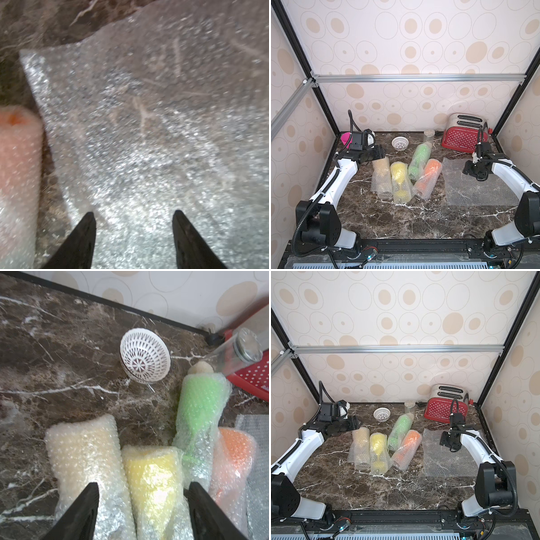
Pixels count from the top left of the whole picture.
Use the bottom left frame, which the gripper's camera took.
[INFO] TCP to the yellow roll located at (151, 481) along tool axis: 8.3 centimeters
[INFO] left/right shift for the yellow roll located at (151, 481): Right: 1.1 centimeters
